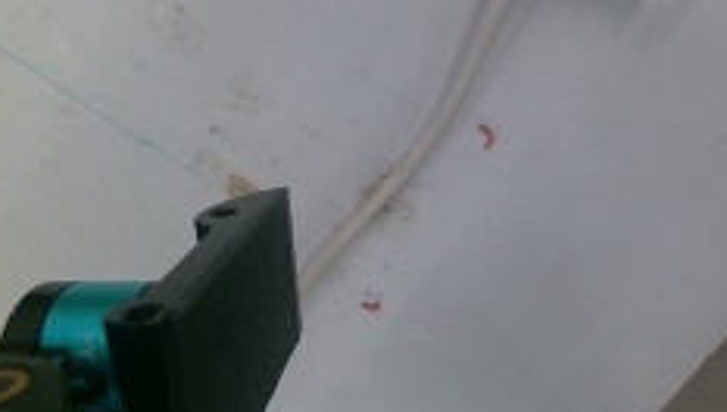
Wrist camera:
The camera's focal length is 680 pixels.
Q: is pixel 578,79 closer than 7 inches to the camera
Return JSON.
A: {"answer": false}
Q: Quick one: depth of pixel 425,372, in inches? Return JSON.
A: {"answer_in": 12.8}
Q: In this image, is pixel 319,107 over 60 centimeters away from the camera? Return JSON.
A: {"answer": false}
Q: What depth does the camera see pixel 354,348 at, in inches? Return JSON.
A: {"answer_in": 12.9}
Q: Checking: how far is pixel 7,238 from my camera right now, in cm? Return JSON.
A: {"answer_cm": 35.0}
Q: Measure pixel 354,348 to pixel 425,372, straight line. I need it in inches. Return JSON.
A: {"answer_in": 1.4}
